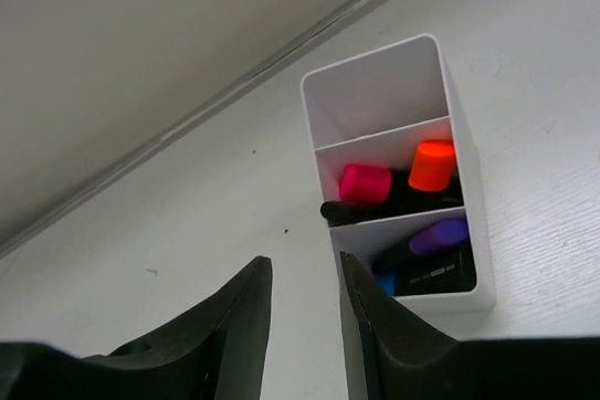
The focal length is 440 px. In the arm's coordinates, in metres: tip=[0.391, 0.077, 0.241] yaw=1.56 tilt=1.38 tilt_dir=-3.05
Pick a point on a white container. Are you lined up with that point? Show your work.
White container: pixel (386, 100)
Spot straight below the gripper: (461, 350)
Gap right in the picture ≈ -0.005 m
Gap up in the picture ≈ 0.162 m
Picture right, in the arm's axes = (cos(yaw), sin(yaw)) = (cos(1.56), sin(1.56)) = (0.011, 1.000)
Picture up, in the arm's axes = (-sin(yaw), cos(yaw)) = (-1.000, 0.011)
Move = gap right × picture right + gap up × picture up = -0.005 × (0.011, 1.000) + 0.162 × (-1.000, 0.011) = (-0.162, -0.003) m
New position = tip + move = (0.391, 0.077) + (-0.162, -0.003) = (0.229, 0.074) m
Distance to move = √((-0.162)² + (-0.003)²) = 0.162 m
Lined up (within 0.02 m)? 0.162 ≥ 0.02, so no
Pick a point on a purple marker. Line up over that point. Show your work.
Purple marker: pixel (449, 232)
Spot straight below the gripper: (461, 350)
Gap right in the picture ≈ 0.023 m (as if seen from straight overhead; perspective puts the point's pixel left of the landing spot)
Gap up in the picture ≈ 0.054 m
Picture right, in the arm's axes = (cos(yaw), sin(yaw)) = (cos(1.56), sin(1.56)) = (0.011, 1.000)
Picture up, in the arm's axes = (-sin(yaw), cos(yaw)) = (-1.000, 0.011)
Move = gap right × picture right + gap up × picture up = 0.023 × (0.011, 1.000) + 0.054 × (-1.000, 0.011) = (-0.054, 0.024) m
New position = tip + move = (0.391, 0.077) + (-0.054, 0.024) = (0.337, 0.101) m
Distance to move = √((-0.054)² + 0.024²) = 0.059 m
Lined up before the move (within 0.02 m)? 0.059 ≥ 0.02, so no
